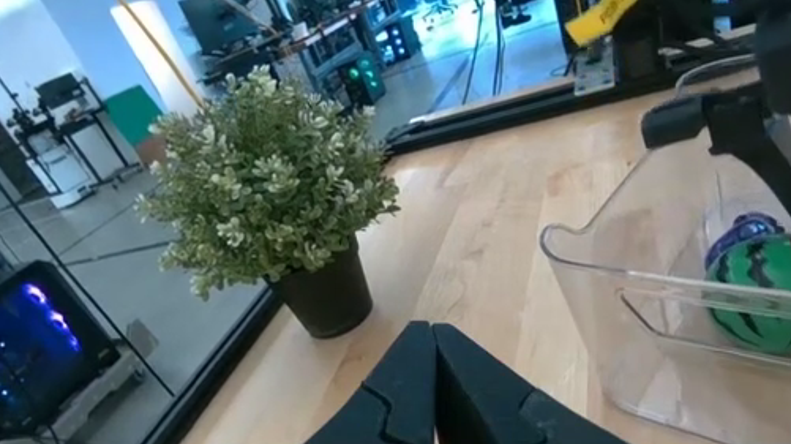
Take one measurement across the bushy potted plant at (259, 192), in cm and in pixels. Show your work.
Physical size: about 15.5 cm
Endpoints: (164, 160), (364, 227)
Size in the image = sqrt((364 - 164)^2 + (227 - 160)^2) = 211 px
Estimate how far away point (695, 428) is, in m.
0.258
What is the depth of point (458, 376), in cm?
8.1
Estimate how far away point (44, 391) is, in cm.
210.6
